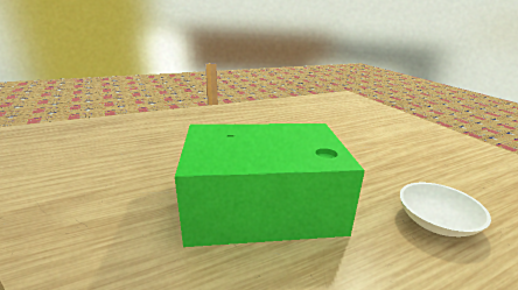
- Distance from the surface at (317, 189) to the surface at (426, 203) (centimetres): 15.3
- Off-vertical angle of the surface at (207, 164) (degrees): 90
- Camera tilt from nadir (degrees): 65
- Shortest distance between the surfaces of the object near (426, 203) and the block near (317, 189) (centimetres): 5.8
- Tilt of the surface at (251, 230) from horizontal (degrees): 90
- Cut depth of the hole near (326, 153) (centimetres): 0.6
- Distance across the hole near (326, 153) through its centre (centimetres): 2.1
